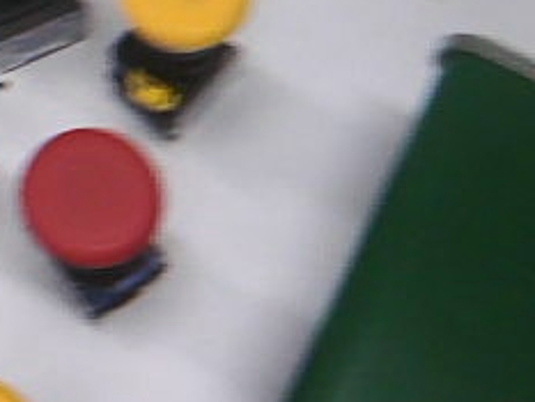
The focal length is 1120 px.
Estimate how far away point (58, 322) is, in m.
0.357
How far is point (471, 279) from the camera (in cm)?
29.2
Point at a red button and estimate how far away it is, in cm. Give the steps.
Pixel: (90, 187)
Edge pixels: (21, 198), (159, 198)
Span in the image = 159 - 21 = 138 px
True span ≈ 3.6 cm
Depth = focal length · true span / span in the image = 1120 · 3.6 / 138 = 29.2 cm
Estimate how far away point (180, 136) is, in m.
0.372
